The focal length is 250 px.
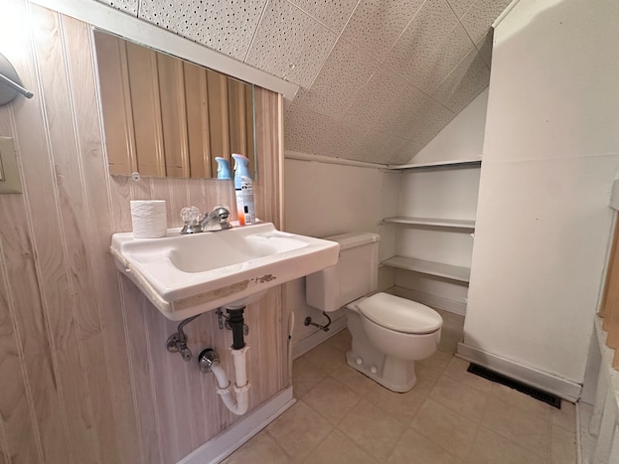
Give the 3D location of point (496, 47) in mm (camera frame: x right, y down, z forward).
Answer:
(985, -974, 1340)

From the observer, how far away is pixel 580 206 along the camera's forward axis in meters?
1.21

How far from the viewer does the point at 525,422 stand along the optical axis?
119 cm

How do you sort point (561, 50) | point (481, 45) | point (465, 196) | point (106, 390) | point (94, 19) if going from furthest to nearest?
point (465, 196) → point (481, 45) → point (561, 50) → point (106, 390) → point (94, 19)

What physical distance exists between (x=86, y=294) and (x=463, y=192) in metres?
2.36

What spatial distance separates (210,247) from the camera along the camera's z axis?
87 centimetres

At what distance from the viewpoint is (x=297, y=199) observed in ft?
4.99

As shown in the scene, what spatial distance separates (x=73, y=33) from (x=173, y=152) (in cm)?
34

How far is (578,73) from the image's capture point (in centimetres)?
116

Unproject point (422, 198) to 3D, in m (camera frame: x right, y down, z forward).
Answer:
(1.02, -0.30, 2.27)

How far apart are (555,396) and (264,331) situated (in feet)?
5.16

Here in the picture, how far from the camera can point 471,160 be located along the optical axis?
1.64 m

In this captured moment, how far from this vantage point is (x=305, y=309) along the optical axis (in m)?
1.66

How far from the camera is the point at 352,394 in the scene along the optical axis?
4.47ft

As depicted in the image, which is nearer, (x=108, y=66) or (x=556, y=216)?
(x=108, y=66)

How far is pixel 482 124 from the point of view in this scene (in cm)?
188

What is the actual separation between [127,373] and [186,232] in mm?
486

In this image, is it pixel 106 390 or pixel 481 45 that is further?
pixel 481 45

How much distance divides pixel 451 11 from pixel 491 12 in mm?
306

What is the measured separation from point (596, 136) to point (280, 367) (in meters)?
1.82

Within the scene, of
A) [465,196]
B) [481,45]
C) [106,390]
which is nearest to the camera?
[106,390]

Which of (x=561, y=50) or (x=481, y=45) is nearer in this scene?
(x=561, y=50)

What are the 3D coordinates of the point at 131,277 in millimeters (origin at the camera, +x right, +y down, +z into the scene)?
(-443, 114, 623)
